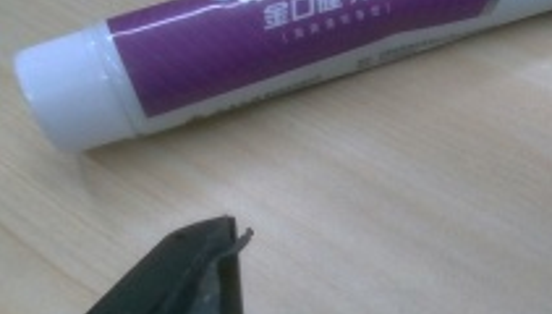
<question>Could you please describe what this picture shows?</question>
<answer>A purple and white tube with a white cap lies on a light wood-grain surface, with a dark gripper tip in the foreground.</answer>
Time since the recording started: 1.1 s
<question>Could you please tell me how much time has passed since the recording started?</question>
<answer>1.1 s have passed since the recording started.</answer>
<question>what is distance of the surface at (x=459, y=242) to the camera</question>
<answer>14.0 cm</answer>
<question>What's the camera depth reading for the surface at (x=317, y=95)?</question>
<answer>17.4 cm</answer>
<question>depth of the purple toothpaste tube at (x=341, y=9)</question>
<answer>15.3 cm</answer>
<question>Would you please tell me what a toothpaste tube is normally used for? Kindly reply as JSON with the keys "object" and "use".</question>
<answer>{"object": "toothpaste tube", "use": "holding and dispensing toothpaste for brushing teeth"}</answer>
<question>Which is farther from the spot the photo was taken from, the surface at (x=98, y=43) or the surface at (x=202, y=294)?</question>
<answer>the surface at (x=98, y=43)</answer>
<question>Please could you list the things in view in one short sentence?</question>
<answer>In view are a purple and white capped tube, a light wood-grain surface and a dark gripper tip.</answer>
